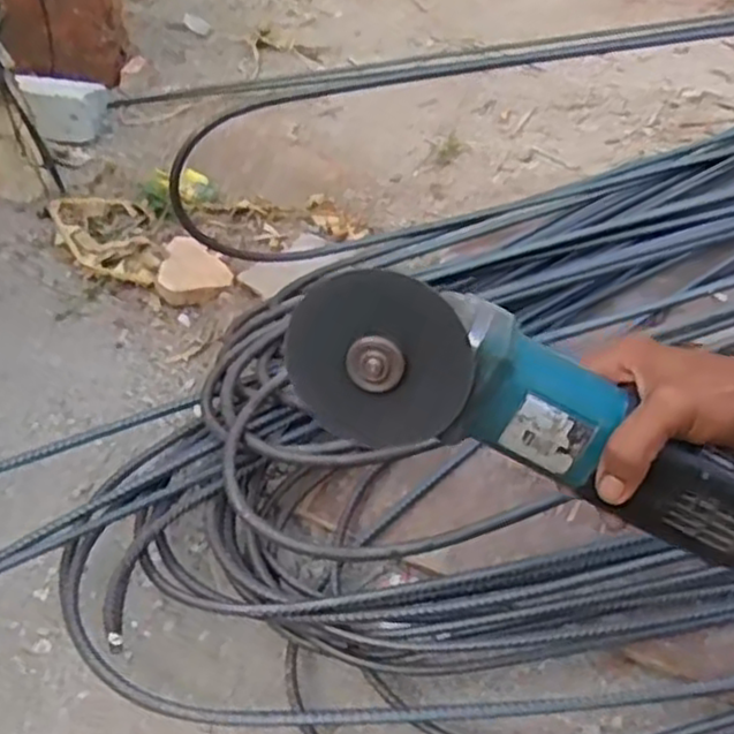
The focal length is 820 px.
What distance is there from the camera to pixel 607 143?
1.228m

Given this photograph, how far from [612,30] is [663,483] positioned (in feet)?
4.267

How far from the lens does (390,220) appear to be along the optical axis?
1099mm

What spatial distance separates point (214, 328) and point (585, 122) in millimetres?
731

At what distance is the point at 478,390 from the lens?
1.380 ft

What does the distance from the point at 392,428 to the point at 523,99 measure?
110.7 centimetres

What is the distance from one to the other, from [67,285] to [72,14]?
0.610 meters

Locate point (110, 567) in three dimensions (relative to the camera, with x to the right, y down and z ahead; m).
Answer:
(-0.212, 0.166, 0.686)

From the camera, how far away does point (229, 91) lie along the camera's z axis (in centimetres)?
139.1

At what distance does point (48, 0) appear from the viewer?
1315 millimetres

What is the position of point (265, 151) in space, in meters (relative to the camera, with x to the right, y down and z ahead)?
(-0.155, -0.329, 1.256)

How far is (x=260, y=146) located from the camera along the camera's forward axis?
1.263 meters

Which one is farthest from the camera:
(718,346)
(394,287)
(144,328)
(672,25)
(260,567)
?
(672,25)

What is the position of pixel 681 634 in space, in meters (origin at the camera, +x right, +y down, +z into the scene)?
(0.234, 0.198, 0.612)

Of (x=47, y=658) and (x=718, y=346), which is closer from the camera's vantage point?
(x=47, y=658)

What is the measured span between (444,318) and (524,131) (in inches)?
38.31

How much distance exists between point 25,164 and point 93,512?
2.169 feet

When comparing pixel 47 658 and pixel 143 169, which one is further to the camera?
pixel 143 169

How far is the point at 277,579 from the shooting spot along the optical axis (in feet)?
2.026

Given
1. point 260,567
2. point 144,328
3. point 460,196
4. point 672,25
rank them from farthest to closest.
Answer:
point 672,25, point 460,196, point 144,328, point 260,567

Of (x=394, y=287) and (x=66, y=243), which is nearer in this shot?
(x=394, y=287)

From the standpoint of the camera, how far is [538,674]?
0.640 m

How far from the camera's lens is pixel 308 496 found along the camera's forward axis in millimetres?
723
